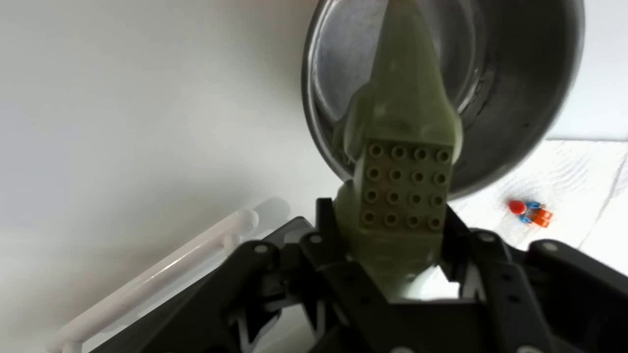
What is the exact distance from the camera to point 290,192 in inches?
11.65

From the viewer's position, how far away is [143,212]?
28.5 centimetres

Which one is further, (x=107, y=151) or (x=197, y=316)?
(x=107, y=151)

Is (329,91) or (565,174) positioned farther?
(565,174)

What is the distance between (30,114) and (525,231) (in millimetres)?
413

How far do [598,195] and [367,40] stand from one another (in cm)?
26.9

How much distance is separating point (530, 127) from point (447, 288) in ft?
0.556

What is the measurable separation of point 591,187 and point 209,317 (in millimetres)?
374

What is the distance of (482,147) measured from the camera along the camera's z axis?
245 millimetres

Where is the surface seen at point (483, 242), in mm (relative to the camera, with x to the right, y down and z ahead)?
(57, 22, 122)

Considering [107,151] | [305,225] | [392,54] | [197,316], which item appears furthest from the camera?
[107,151]

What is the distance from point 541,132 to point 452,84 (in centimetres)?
8.0

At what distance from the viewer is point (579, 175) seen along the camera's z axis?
32.7 centimetres

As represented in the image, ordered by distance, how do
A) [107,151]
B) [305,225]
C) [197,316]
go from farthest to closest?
[107,151]
[305,225]
[197,316]

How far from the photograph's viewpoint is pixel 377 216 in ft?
0.444

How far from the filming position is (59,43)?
0.753ft

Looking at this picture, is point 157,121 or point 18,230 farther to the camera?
point 18,230

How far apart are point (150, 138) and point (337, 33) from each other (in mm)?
153

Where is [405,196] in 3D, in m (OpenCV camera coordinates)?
(0.033, 0.007, 0.135)

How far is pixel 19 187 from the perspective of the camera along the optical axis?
26.4cm

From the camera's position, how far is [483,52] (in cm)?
25.7

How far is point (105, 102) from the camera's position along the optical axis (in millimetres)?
247

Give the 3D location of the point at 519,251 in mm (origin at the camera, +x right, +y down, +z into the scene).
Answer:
(71, 26, 126)
